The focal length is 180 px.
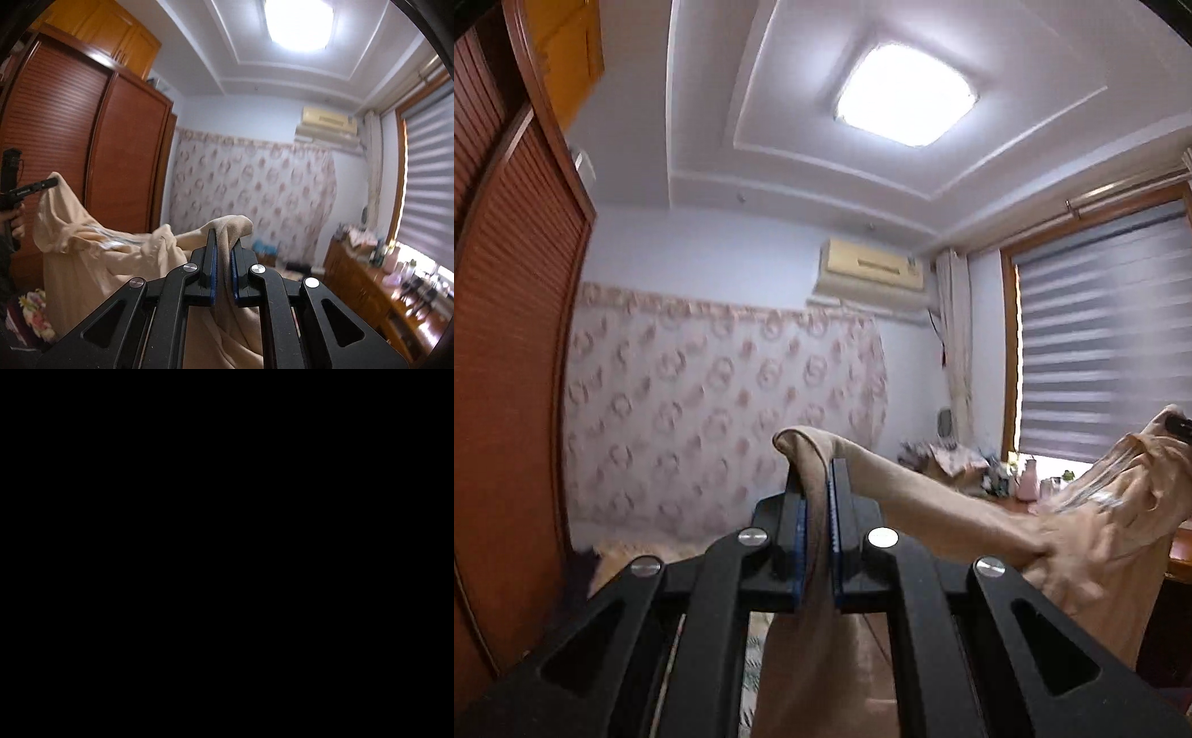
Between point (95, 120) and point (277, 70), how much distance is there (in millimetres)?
1791

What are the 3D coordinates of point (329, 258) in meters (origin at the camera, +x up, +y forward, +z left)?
(-0.914, 1.838, -1.386)

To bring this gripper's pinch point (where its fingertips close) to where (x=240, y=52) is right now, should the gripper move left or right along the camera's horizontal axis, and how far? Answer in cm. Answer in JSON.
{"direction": "right", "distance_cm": 18.4}

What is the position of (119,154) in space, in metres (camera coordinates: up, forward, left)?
(0.239, 1.073, 0.728)

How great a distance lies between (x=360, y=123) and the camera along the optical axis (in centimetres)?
170.8

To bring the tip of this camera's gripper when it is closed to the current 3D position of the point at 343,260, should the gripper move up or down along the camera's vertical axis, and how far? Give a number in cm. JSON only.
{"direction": "down", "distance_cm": 72.8}

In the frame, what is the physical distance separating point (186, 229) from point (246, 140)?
59.08 inches

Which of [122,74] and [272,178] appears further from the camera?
[272,178]

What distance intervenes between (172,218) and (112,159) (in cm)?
163.8

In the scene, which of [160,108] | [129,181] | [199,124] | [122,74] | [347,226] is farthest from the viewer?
[199,124]

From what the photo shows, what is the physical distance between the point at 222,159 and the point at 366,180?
2.04 metres

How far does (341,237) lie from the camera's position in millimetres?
1705

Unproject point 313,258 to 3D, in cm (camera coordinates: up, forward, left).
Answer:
(-91.0, 195.5, -119.4)

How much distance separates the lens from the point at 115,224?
3.716 ft

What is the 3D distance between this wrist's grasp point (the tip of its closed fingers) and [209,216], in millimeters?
2271

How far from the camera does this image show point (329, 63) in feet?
3.66

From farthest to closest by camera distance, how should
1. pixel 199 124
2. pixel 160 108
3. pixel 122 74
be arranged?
pixel 199 124
pixel 160 108
pixel 122 74

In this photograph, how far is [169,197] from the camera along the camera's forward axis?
253.1 cm

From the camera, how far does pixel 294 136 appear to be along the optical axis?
6.750ft

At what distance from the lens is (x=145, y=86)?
1096 millimetres

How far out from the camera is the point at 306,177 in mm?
2011

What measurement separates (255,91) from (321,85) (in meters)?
0.91

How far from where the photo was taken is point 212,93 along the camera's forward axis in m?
2.27

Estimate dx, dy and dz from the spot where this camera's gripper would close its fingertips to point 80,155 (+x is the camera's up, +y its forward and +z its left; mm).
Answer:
(239, 659, 858)

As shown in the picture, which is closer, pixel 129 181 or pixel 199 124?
pixel 129 181

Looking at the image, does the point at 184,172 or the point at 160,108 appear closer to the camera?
the point at 160,108

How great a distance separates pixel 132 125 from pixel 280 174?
173.6 cm
